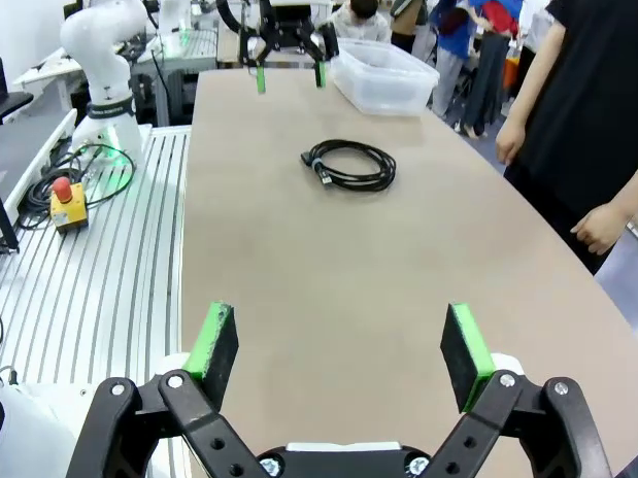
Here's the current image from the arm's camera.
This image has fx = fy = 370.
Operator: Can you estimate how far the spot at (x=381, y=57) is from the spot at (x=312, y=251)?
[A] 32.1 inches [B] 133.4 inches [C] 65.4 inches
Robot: A
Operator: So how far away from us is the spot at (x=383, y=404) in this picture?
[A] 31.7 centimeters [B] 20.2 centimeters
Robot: A
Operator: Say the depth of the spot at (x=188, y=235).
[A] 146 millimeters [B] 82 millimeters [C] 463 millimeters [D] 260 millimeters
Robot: C
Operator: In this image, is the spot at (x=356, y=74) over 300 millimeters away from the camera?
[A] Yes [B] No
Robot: A
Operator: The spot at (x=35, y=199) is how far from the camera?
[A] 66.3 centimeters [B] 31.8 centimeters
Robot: A
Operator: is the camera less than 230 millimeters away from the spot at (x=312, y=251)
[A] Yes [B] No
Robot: B
